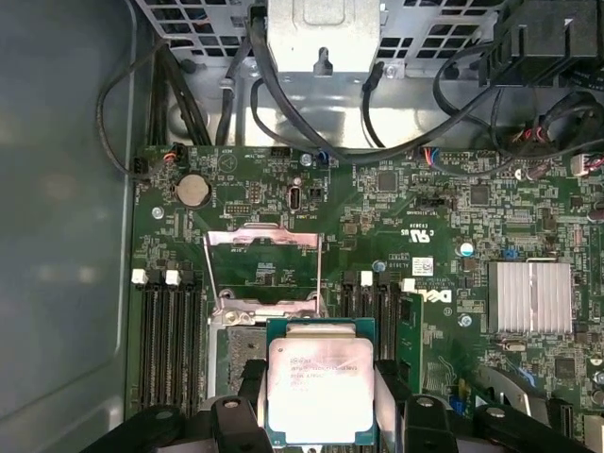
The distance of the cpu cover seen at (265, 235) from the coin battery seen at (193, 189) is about 0.053 metres.
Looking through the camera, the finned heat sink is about 0.220 metres away.
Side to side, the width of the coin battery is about 0.021 metres.
